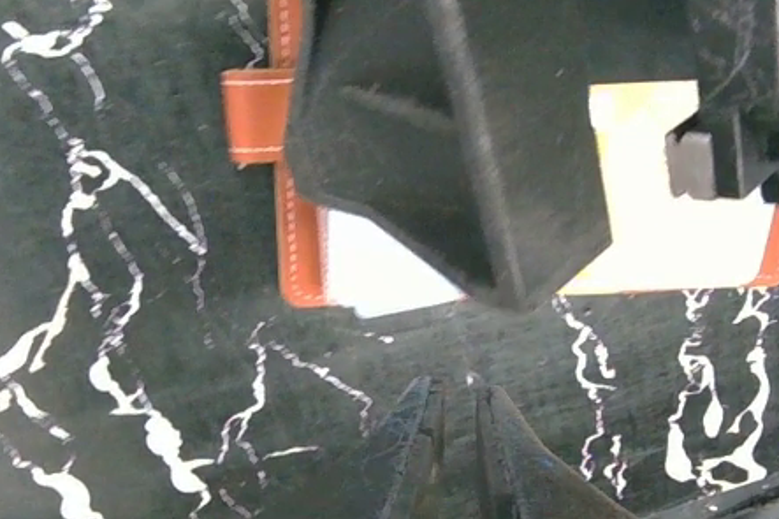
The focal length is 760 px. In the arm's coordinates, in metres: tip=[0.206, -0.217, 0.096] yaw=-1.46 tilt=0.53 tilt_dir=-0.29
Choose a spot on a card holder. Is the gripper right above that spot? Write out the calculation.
Card holder: at (667, 220)
Spot straight below the gripper: (397, 265)
Gap right in the picture: about 0.077 m
Gap up in the picture: about 0.013 m
Picture right, in the arm's axes = (cos(yaw), sin(yaw)) = (cos(-1.46), sin(-1.46)) = (0.111, -0.994)
Picture up, in the arm's axes = (-sin(yaw), cos(yaw)) = (0.994, 0.111)
Move = gap right * picture right + gap up * picture up = 0.077 * (0.111, -0.994) + 0.013 * (0.994, 0.111) = (0.021, -0.075) m
New position = tip + move = (0.206, -0.217) + (0.021, -0.075) = (0.227, -0.292) m
Length of the move = sqrt(0.021^2 + (-0.075)^2) = 0.078 m
Lined up (within 0.02 m)? 0.078 >= 0.02, so no
